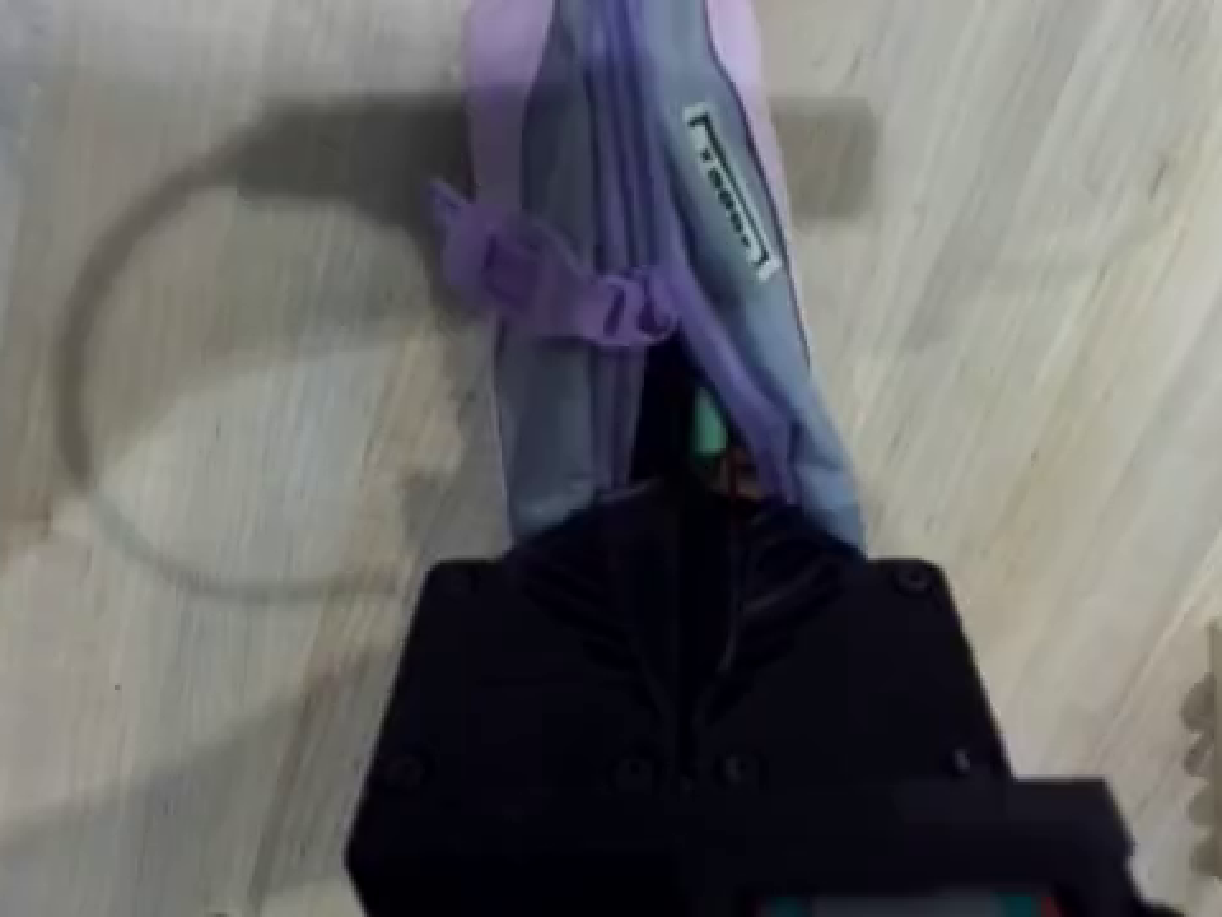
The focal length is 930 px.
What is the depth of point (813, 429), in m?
0.185
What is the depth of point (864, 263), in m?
0.265
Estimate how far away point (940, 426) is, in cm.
28.6
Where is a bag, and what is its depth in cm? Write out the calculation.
Location: (617, 238)
Edges: (493, 309), (787, 246)
Span in the image = √((787 − 493)² + (309 − 246)²) = 301 px
Actual span ≈ 6.0 cm
Distance = focal length × actual span / span in the image = 930 × 6.0 / 301 = 18.5 cm
